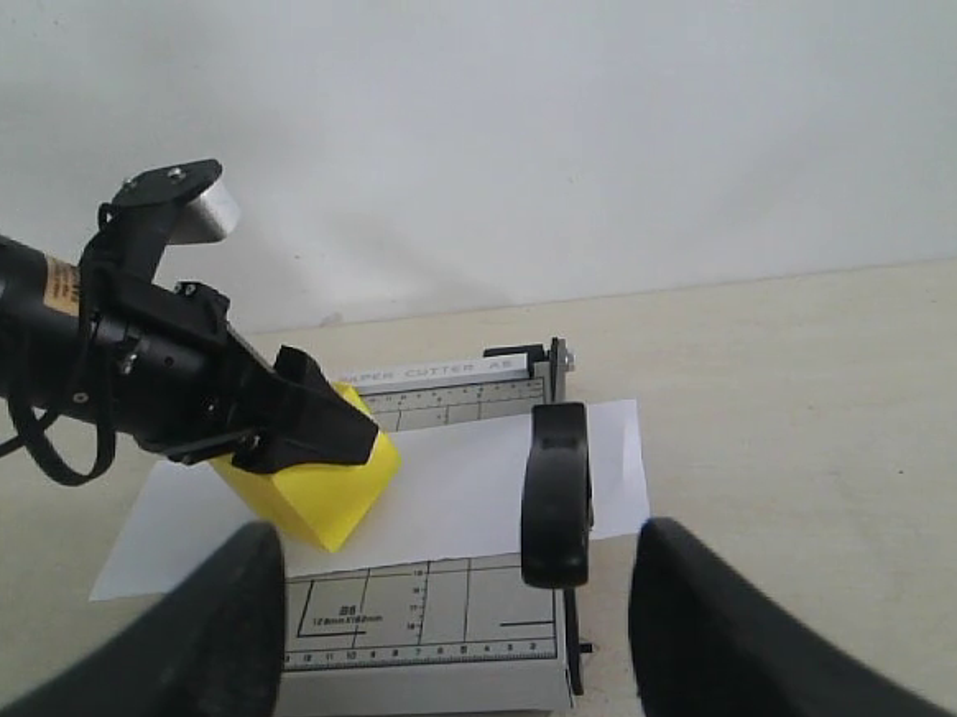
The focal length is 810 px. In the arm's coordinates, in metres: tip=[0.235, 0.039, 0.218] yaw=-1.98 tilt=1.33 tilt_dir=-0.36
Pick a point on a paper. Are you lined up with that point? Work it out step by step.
Paper: pixel (451, 505)
Spot straight below the gripper: below the image
Gap right in the image ≈ -0.041 m
Gap up in the image ≈ 0.227 m
Image right, in the arm's axes = (cos(yaw), sin(yaw)) = (cos(-1.98), sin(-1.98)) = (-0.398, -0.917)
Image up, in the arm's axes = (-sin(yaw), cos(yaw)) = (0.917, -0.398)
Move = gap right * image right + gap up * image up = -0.041 * (-0.398, -0.917) + 0.227 * (0.917, -0.398) = (0.224, -0.053) m
Target = tip + move = (0.235, 0.039) + (0.224, -0.053) = (0.459, -0.014) m
Distance to move = sqrt(0.224^2 + (-0.053)^2) = 0.230 m
Lined up (within 0.02 m)? 0.230 >= 0.02, so no
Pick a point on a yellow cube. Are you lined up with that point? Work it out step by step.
Yellow cube: pixel (316, 502)
Spot straight below the gripper: below the image
Gap right in the image ≈ -0.099 m
Gap up in the image ≈ 0.200 m
Image right, in the arm's axes = (cos(yaw), sin(yaw)) = (cos(-1.98), sin(-1.98)) = (-0.398, -0.917)
Image up, in the arm's axes = (-sin(yaw), cos(yaw)) = (0.917, -0.398)
Move = gap right * image right + gap up * image up = -0.099 * (-0.398, -0.917) + 0.200 * (0.917, -0.398) = (0.223, 0.011) m
Target = tip + move = (0.235, 0.039) + (0.223, 0.011) = (0.458, 0.050) m
Distance to move = sqrt(0.223^2 + 0.011^2) = 0.223 m
Lined up (within 0.02 m)? 0.223 >= 0.02, so no
